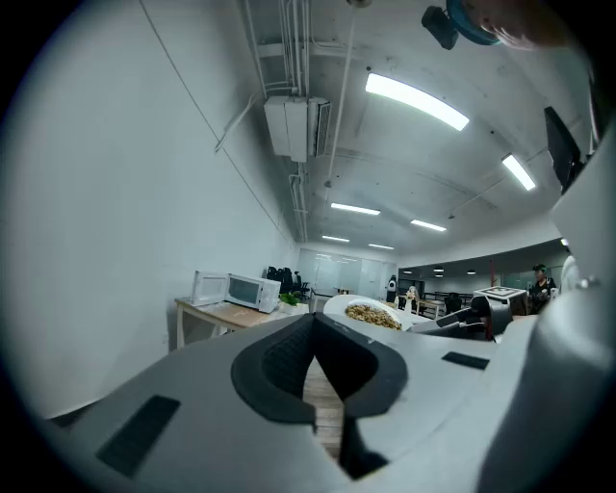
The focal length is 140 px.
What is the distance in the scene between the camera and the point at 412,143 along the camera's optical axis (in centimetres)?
186.5

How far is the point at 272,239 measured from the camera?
336.5 cm

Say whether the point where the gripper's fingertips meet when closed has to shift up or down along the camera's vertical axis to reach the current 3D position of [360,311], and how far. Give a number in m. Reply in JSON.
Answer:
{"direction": "down", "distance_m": 0.052}

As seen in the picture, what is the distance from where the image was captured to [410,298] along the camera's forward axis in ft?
5.53

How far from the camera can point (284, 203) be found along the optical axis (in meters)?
3.77

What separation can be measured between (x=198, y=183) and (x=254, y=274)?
6.411 feet

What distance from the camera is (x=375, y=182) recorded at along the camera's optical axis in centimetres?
336.4

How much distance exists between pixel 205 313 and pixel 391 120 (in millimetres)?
3125

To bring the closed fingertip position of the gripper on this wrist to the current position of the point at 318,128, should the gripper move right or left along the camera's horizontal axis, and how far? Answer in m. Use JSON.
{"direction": "right", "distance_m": 0.090}

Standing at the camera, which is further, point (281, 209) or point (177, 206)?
point (281, 209)

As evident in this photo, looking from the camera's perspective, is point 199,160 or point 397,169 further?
point 397,169

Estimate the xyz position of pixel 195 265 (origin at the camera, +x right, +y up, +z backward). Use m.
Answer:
(-1.051, -0.186, -1.128)

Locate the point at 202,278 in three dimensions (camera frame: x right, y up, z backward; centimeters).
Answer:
(-75.0, -23.5, -86.4)

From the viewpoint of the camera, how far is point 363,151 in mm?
2311

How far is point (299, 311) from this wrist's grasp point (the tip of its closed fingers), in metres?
1.41

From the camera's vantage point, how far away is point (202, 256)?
3.957 feet

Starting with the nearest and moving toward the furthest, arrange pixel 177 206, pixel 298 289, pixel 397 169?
pixel 177 206 < pixel 397 169 < pixel 298 289

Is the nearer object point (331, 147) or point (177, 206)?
point (177, 206)

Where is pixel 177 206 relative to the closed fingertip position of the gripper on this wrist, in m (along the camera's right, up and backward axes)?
(-0.987, 0.338, -0.723)

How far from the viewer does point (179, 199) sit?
2.738 feet

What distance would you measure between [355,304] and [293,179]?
9.128ft

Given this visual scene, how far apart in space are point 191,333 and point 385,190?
4.67 meters

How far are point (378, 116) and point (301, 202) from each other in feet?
7.62

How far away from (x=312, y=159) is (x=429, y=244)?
19.426ft

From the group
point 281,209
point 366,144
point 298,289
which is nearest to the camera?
point 366,144

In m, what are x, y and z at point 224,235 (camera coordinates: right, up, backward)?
(-0.983, 0.111, -1.527)

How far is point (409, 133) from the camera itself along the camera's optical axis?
1.71 metres
